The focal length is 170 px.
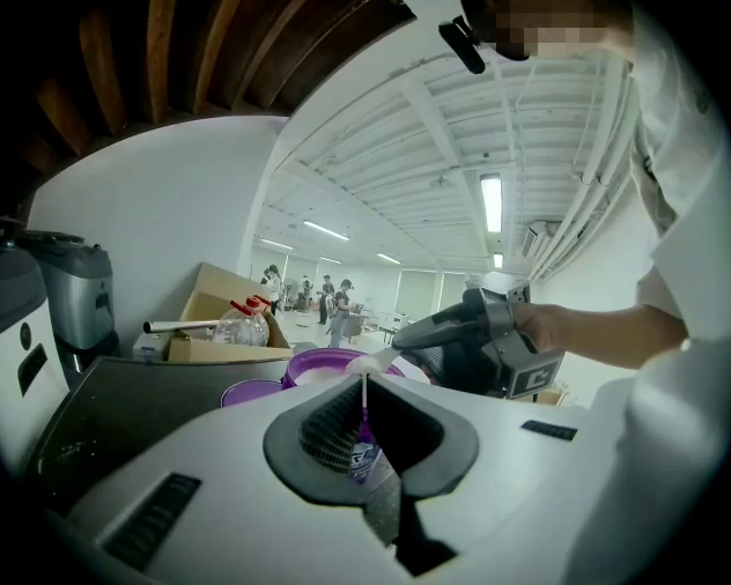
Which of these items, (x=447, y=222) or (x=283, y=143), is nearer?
(x=283, y=143)

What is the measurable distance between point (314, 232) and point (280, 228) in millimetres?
953

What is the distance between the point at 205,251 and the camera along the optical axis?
93.5 cm

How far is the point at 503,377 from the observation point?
129 mm

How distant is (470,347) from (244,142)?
5.738 feet

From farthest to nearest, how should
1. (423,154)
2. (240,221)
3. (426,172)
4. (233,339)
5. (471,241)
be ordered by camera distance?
(471,241)
(426,172)
(423,154)
(240,221)
(233,339)

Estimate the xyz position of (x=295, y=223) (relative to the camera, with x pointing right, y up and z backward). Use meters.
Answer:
(-1.685, 1.662, -3.884)

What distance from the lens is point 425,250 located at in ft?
14.468

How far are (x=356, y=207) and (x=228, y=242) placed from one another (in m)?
2.180

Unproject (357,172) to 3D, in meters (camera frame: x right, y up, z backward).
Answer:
(-0.092, 1.540, -1.985)

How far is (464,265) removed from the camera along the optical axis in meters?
4.264

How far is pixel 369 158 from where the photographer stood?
1.697 metres

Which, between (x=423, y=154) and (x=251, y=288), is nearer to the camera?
(x=251, y=288)

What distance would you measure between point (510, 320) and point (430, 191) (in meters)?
2.519

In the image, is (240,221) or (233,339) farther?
(240,221)

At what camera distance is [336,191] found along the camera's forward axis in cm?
233.2

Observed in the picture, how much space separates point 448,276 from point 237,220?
4.762 m

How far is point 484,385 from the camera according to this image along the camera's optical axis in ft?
0.493

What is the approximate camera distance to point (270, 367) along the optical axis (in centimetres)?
46.4

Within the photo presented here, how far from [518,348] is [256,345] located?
854mm

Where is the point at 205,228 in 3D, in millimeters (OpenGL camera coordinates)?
(-1091, 436, -898)

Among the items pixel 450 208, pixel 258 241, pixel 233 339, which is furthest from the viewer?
pixel 258 241

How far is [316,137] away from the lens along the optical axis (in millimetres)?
1396
